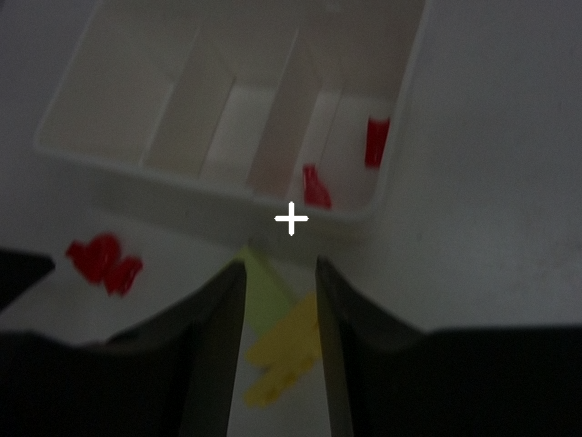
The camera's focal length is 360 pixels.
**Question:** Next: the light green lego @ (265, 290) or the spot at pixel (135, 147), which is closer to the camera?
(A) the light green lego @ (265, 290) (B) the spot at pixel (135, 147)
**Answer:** (A)

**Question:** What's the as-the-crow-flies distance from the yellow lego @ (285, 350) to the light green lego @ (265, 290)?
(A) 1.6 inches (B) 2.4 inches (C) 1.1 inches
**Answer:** (A)

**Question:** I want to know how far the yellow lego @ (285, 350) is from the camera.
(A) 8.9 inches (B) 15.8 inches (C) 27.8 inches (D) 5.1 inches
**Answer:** (A)

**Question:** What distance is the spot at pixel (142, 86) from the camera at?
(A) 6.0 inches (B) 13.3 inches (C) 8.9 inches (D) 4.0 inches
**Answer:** (B)

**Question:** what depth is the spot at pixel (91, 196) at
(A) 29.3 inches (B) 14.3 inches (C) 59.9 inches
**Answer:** (B)

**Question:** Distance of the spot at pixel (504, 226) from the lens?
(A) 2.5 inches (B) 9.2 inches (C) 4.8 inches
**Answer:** (B)

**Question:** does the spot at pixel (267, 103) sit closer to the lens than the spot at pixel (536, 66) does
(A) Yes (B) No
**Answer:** (B)

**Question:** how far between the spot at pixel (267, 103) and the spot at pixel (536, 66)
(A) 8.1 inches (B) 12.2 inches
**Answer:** (A)

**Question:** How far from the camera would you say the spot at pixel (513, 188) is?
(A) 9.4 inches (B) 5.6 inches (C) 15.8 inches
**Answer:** (A)

